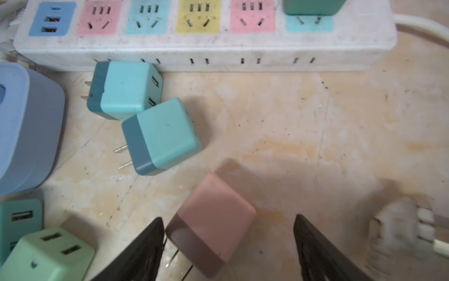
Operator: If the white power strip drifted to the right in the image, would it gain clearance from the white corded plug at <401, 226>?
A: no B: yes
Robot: A
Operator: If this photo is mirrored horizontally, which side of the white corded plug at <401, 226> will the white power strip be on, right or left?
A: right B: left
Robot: A
